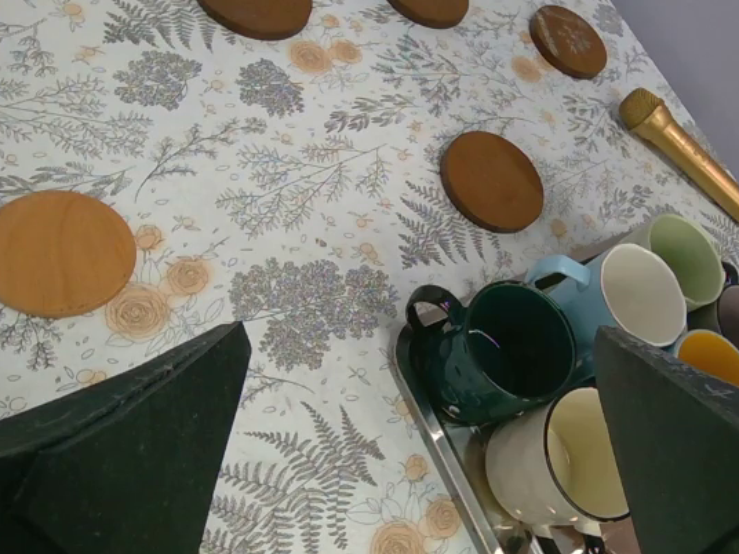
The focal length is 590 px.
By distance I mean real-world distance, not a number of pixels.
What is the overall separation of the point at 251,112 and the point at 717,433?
48.0 centimetres

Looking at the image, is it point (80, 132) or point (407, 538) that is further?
point (80, 132)

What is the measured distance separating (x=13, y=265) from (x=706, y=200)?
709mm

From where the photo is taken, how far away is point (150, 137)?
1.533ft

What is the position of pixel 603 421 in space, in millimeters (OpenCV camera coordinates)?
(167, 103, 409)

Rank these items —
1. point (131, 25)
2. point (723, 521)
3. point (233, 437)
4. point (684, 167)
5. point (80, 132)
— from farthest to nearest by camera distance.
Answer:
point (684, 167) > point (131, 25) > point (80, 132) > point (233, 437) > point (723, 521)

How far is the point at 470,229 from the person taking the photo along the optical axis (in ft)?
1.774

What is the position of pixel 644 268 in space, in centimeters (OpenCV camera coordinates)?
(21.3, -0.7, 44.0)

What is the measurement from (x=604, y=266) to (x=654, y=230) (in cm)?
11.3

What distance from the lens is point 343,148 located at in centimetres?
52.8

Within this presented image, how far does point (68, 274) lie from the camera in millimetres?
400

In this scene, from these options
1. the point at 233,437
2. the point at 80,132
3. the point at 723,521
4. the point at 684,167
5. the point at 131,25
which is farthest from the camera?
the point at 684,167

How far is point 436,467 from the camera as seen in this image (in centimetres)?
43.5

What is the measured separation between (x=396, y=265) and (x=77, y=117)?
263 mm

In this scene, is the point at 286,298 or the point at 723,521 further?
the point at 286,298

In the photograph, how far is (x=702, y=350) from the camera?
42.4cm

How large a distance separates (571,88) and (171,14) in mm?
441

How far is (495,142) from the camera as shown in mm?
583

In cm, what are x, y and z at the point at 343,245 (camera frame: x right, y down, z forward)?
(-1.9, -2.5, 48.6)

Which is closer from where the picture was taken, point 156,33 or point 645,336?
point 645,336

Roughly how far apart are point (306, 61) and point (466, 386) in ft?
1.106

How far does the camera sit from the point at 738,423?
8.0 centimetres

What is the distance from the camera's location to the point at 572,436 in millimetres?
423
